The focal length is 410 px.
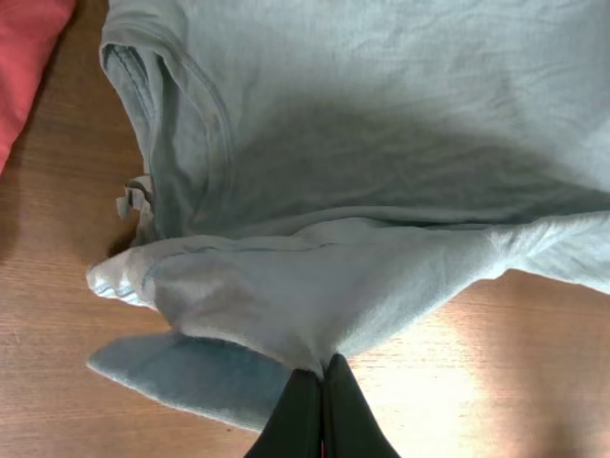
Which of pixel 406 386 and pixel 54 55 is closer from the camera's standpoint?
pixel 54 55

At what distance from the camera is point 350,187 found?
0.33m

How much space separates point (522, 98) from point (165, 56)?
0.30 m

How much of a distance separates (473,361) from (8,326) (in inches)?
15.78

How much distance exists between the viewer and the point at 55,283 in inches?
11.41

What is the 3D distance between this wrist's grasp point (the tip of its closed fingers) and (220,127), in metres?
0.24

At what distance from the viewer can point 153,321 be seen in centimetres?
31.4

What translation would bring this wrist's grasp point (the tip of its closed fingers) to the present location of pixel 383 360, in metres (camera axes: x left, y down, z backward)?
(-0.069, 0.089, -0.286)

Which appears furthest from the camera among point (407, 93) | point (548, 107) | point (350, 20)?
point (548, 107)

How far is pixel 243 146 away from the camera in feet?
1.00

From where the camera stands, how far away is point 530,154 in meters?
0.38

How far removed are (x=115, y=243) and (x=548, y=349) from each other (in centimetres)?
44.6

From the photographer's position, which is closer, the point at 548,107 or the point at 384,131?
the point at 384,131

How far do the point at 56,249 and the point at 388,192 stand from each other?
248 mm

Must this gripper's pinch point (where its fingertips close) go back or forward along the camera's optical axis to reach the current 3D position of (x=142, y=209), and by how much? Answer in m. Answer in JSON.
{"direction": "forward", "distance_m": 0.194}

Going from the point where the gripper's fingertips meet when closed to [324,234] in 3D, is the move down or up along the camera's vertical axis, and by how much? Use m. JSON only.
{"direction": "up", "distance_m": 0.030}

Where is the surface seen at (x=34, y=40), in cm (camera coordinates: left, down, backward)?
(15.5, -10.9, -24.4)

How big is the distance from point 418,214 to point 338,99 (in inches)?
4.64

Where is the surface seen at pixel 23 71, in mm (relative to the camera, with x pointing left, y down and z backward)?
(164, -91, -247)

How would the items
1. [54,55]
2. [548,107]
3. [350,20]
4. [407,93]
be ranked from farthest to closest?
[548,107], [407,93], [350,20], [54,55]

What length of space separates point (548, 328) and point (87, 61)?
487mm

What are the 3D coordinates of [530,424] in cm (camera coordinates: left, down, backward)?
(-26.1, 22.6, -45.9)

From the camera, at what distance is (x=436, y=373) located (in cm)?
40.3

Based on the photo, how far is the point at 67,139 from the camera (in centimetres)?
27.3

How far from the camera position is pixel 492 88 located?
1.149 ft

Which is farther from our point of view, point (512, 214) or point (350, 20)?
point (512, 214)

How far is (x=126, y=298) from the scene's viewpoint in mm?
293
